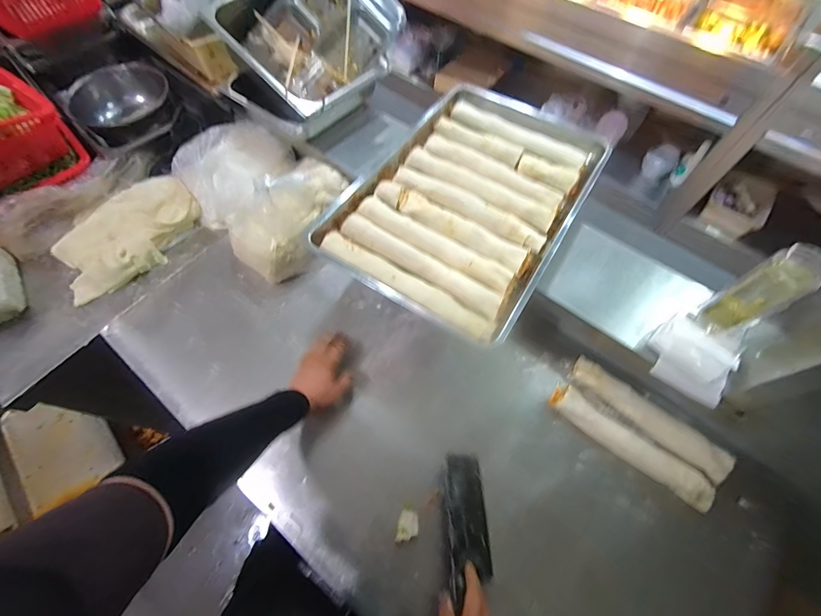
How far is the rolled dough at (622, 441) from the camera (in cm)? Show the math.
Edge pixels: (552, 392), (713, 501)
Real size ≈ 33.7 cm
Size in pixels = √((713 - 552)² + (501 - 392)²) = 194 px
Focal length ≈ 360 px
Distance = focal length × real size / size in pixels = 360 × 33.7 / 194 = 62.5 cm
